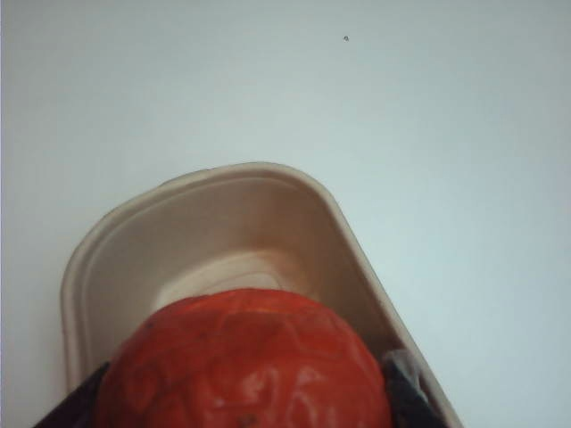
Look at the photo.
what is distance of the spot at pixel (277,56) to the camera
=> It's about 30.2 centimetres away.
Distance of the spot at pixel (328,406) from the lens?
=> Maybe 7.7 centimetres.
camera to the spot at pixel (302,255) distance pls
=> It's roughly 19.7 centimetres from the lens.
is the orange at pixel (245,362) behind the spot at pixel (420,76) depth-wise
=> no
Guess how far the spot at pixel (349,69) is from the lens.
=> The camera is 29.0 centimetres from the spot at pixel (349,69).
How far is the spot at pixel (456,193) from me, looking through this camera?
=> Approximately 22.8 centimetres.
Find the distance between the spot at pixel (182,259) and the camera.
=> Maybe 20.7 centimetres.
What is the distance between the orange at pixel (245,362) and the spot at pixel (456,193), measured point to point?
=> 18.6 centimetres
